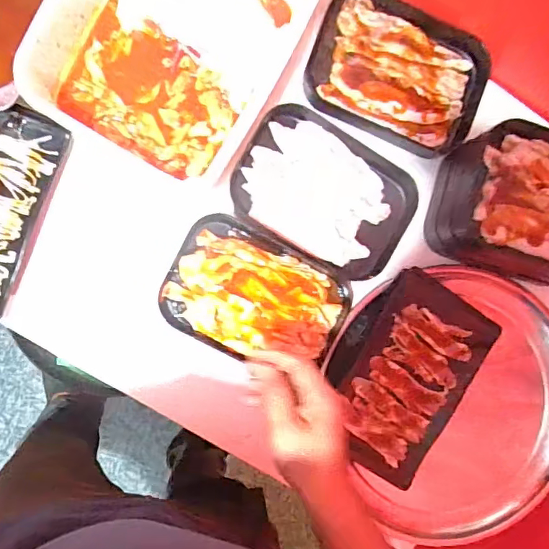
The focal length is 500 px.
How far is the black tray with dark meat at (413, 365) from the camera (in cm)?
62.8
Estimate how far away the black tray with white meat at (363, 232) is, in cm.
62.2
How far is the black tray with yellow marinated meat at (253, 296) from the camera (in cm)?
62.0
